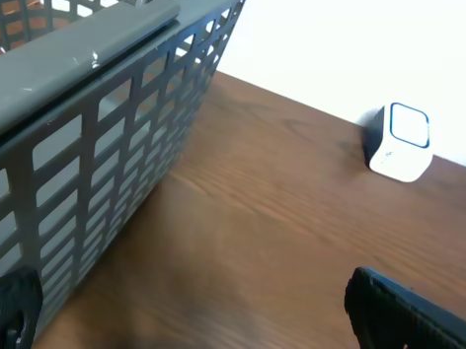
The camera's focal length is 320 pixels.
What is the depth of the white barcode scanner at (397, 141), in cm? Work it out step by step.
Real span ≈ 13.5 cm
Endpoints: (397, 103), (397, 178)
Span in the image = 178 - 103 = 75 px
Distance = focal length * real span / span in the image = 320 * 13.5 / 75 = 57.6 cm
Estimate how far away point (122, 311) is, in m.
0.302
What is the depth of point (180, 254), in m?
0.357
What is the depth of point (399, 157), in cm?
52.6
